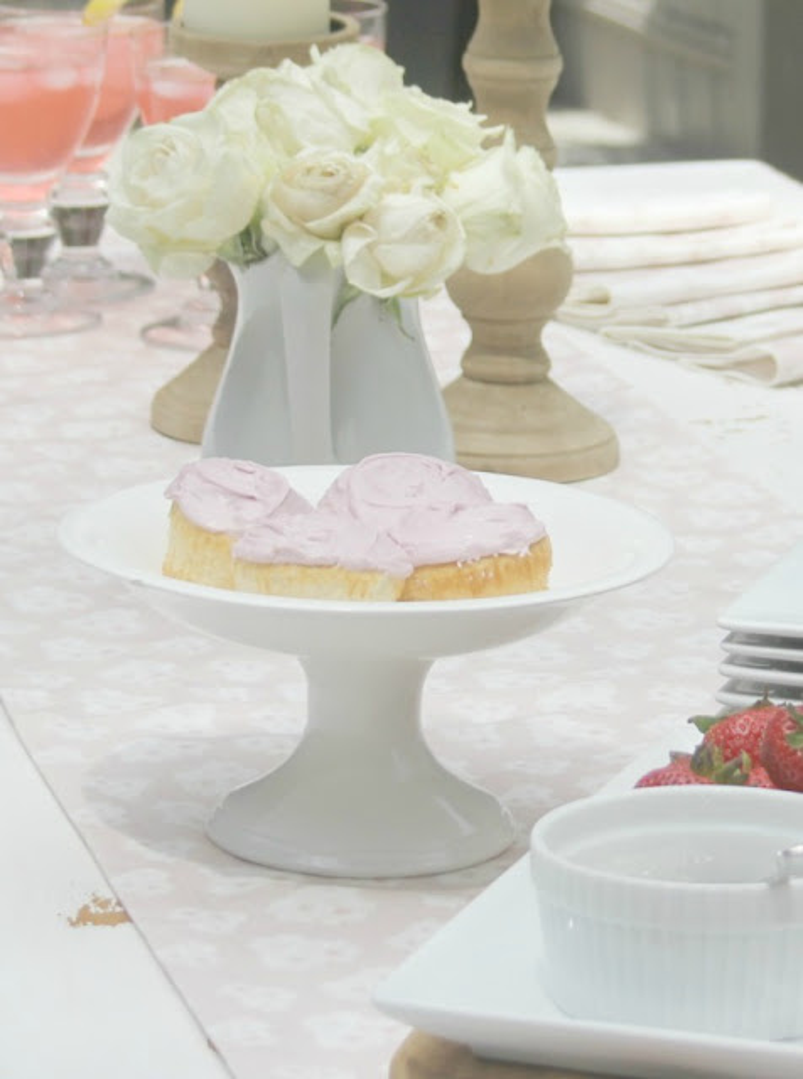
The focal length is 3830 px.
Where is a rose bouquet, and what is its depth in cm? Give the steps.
Position in the image: (334, 179)
Endpoints: (115, 169), (557, 193)
Span in pixels = √((557 − 115)² + (193 − 169)²) = 443 px
Actual span ≈ 20.3 cm
Distance from the camera = focal length × actual span ÷ span in pixels = 3830 × 20.3 ÷ 443 = 175.5 cm
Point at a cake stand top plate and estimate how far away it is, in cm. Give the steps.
Position in the image: (378, 628)
Endpoints: (70, 552), (667, 557)
Span in pixels = √((667 − 70)² + (557 − 552)²) = 597 px
Actual span ≈ 22.9 cm
Distance from the camera = focal length × actual span ÷ span in pixels = 3830 × 22.9 ÷ 597 = 146.9 cm
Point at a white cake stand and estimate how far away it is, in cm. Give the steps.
Position in the image: (368, 683)
Endpoints: (216, 810), (667, 557)
Span in pixels = √((667 − 216)² + (810 − 557)²) = 517 px
Actual span ≈ 20.3 cm
Distance from the camera = focal length × actual span ÷ span in pixels = 3830 × 20.3 ÷ 517 = 150.4 cm
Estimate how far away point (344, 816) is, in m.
1.502
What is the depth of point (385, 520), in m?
1.495
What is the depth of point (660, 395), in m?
2.235
